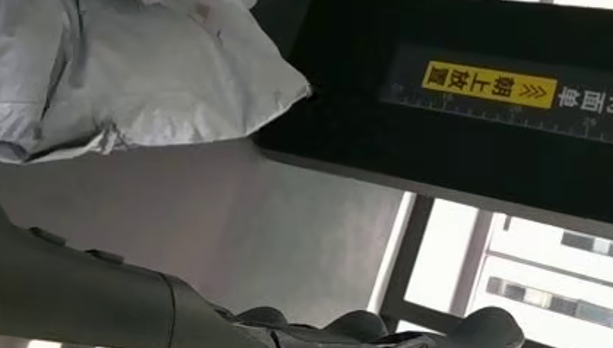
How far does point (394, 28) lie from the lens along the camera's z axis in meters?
0.456

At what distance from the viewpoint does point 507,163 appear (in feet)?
1.288

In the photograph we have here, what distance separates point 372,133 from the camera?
438 mm

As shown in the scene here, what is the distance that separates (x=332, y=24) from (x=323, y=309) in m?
0.348

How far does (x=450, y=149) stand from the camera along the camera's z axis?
16.20 inches

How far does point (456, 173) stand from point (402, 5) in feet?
0.455

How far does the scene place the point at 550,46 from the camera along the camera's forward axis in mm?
400

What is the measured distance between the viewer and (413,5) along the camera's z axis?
45.6 centimetres

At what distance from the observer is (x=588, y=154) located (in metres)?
0.370

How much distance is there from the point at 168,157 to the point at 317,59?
14.3 cm

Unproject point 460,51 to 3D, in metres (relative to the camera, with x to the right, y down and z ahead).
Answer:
(0.107, -0.085, 0.428)

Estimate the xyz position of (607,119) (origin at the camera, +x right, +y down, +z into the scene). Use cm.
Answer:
(18.5, -3.4, 37.0)

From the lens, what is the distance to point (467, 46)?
1.397ft

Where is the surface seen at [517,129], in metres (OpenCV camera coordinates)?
(0.136, -0.029, 0.395)

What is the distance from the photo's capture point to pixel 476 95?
0.413m

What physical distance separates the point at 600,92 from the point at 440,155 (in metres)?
0.108
